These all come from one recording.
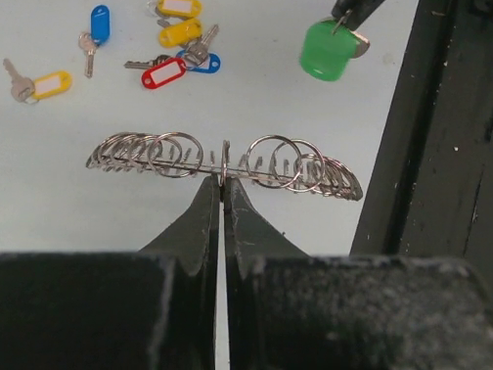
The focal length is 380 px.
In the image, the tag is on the left.
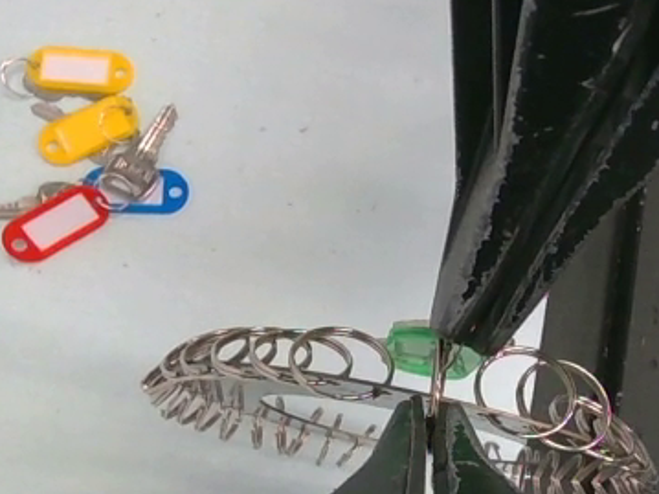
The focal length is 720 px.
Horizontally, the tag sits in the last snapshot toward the left.
